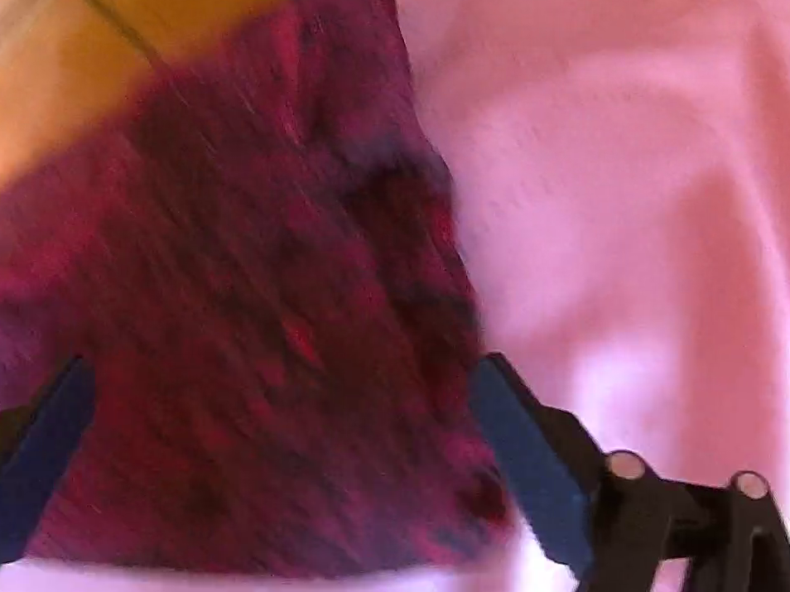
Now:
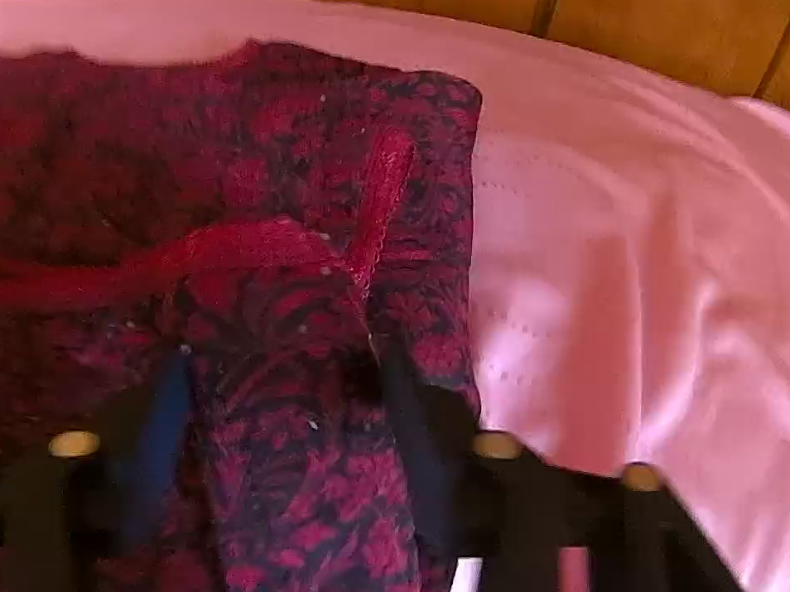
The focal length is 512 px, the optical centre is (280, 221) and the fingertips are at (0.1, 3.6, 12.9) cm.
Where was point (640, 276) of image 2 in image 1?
[771, 215]
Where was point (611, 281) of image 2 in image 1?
[731, 257]
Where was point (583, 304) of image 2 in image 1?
[698, 330]
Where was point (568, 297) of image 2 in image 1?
[672, 336]
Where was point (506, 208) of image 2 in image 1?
[541, 228]
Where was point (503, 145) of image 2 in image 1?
[509, 115]
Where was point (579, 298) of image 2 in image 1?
[689, 324]
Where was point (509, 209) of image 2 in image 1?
[547, 226]
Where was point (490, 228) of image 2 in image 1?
[524, 282]
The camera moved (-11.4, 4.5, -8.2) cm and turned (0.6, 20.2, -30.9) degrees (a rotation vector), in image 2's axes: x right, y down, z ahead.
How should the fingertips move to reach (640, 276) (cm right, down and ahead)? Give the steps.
In image 1: (771, 215)
Lens distortion: large, but it has little effect on this depth
Without the rotation = (771, 215) rotated by (-0.6, -20.2, 30.9) degrees = (460, 381)
Shift in x = 460 - 640 = -180 px
Pixels from centre = 460 - 280 = 180 px
Depth = (focal length · move right - pixels from centre · move ahead) / shift = (512 · (-11.4) - 180 · (-8.2)) / (-180) = (-5836.8 - (-1476)) / (-180) = -4360.8 / (-180) = 24.2 cm
Right of the camera ≈ 20.9 cm
Down from the camera ≈ 3.2 cm
From the fingertips = (right, down, depth) - fingertips = (20.9, 3.2, 24.2) - (0.1, 3.6, 12.9) = (20.8, -0.4, 11.3) cm
Between the fingers? no
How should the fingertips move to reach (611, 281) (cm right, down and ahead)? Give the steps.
In image 1: (731, 257)
Lens distortion: large, but it has little effect on this depth
Without the rotation = (731, 257) rotated by (-0.6, -20.2, 30.9) degrees = (422, 398)
Shift in x = 422 - 611 = -189 px
Pixels from centre = 422 - 280 = 142 px
Depth = (focal length · move right - pixels from centre · move ahead) / shift = (512 · (-11.4) - 142 · (-8.2)) / (-189) = (-5836.8 - (-1164.4)) / (-189) = -4672.4 / (-189) = 24.7 cm
Right of the camera ≈ 19.0 cm
Down from the camera ≈ 3.5 cm
From the fingertips = (right, down, depth) - fingertips = (19.0, 3.5, 24.7) - (0.1, 3.6, 12.9) = (18.9, -0.1, 11.8) cm
Between the fingers? no
